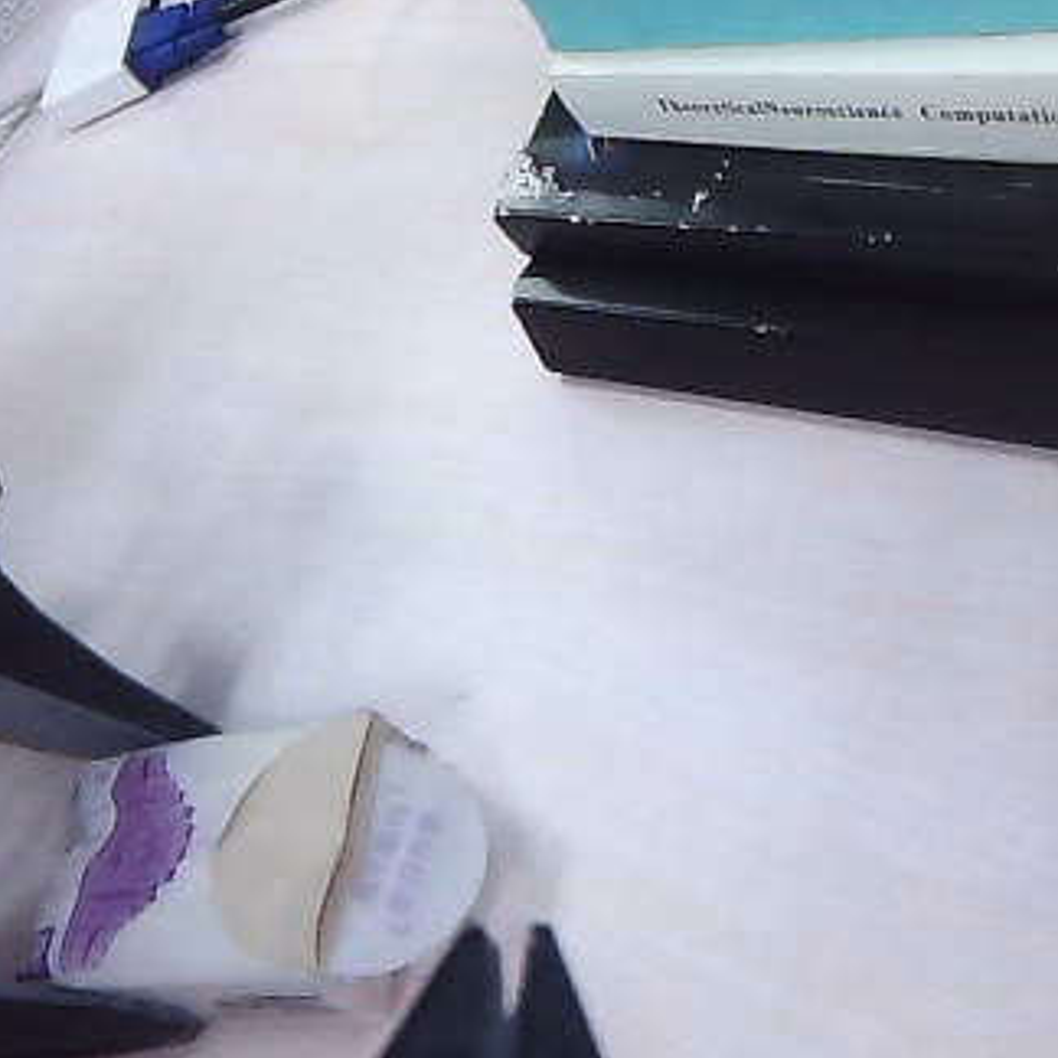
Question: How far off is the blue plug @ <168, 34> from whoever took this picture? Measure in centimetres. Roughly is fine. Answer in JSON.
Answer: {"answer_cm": 55}

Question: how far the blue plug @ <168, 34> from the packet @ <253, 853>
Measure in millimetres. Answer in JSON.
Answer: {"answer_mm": 358}

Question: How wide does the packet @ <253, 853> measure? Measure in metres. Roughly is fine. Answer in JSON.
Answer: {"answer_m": 0.05}

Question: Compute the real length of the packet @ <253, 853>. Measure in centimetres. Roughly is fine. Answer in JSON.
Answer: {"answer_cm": 9}

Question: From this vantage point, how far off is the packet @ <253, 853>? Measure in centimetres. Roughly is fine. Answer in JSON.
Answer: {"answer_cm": 29}

